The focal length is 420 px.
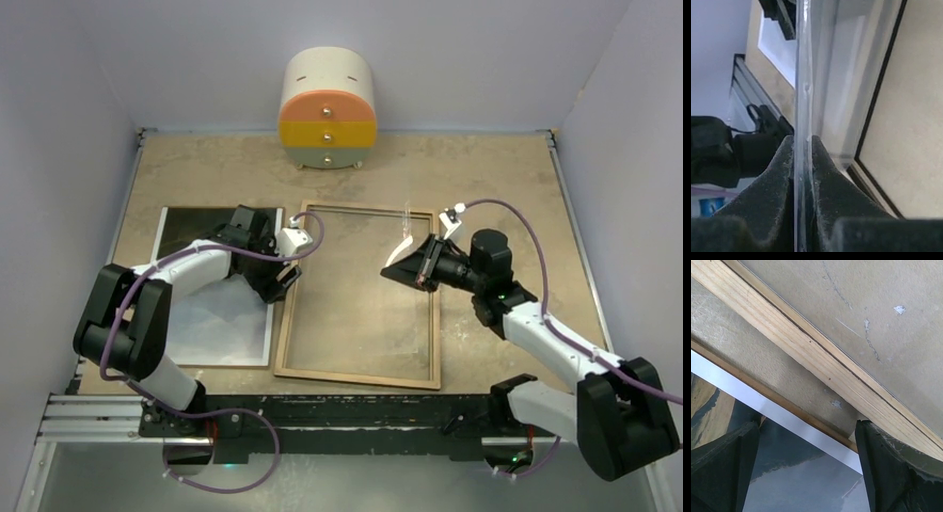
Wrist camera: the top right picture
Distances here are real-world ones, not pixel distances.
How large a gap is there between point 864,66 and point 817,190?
30.7 centimetres

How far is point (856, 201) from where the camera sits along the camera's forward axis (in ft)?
0.289

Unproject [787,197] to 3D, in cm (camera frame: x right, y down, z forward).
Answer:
(-0.6, 1.5, 9.0)

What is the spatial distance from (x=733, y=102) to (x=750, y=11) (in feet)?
0.612

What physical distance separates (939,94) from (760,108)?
0.373 meters

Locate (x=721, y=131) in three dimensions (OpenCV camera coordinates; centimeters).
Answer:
(-12.6, 0.7, 54.9)

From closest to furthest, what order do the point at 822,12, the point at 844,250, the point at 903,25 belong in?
the point at 844,250 → the point at 903,25 → the point at 822,12

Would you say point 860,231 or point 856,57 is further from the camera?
point 856,57

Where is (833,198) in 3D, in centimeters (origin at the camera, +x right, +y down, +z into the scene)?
(0.3, 1.5, 8.9)

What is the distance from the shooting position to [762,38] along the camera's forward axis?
0.684 m

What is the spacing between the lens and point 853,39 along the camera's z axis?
0.387 m

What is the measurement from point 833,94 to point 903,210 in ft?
0.429

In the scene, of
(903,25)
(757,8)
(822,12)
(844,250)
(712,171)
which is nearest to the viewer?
(844,250)

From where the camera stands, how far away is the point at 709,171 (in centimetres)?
53.3

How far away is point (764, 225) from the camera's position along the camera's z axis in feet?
0.242

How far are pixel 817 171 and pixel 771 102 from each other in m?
0.564

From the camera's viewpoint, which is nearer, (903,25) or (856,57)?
(903,25)

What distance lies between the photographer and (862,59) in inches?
15.28

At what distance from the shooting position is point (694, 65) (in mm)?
810

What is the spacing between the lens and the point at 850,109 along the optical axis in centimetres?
41.5

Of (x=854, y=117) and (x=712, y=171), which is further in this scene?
(x=712, y=171)

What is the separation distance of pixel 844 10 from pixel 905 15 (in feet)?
0.194

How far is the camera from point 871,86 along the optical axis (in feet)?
1.309
